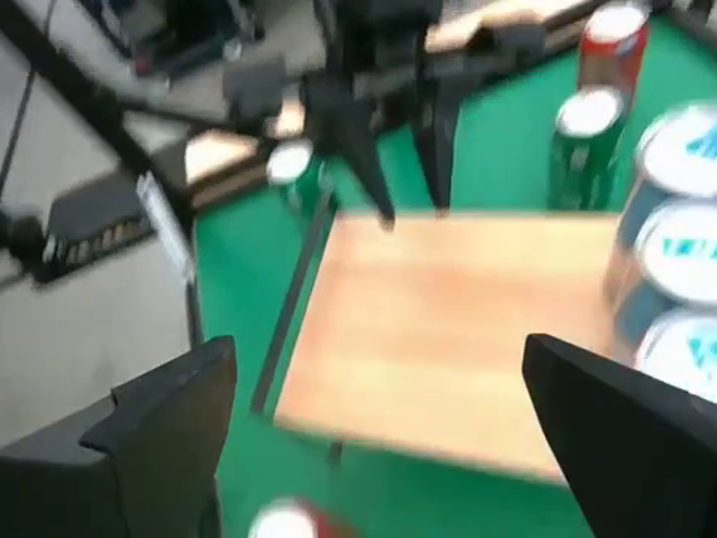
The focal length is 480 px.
Determine if the end effector, advanced 2 inches along its pointing direction, would still be short of the silver-topped can at pixel [716, 248].
A. No
B. Yes

B

how far from the wooden board at pixel [438, 290] are the gripper tips right now
A. 11.3 inches
B. 35.3 inches
C. 19.9 inches
D. 62.4 inches

A

Find the left/right offset of the silver-topped can at pixel [716, 248] relative to the tips of the gripper.
A. left: 6.0 inches
B. right: 6.0 inches

B

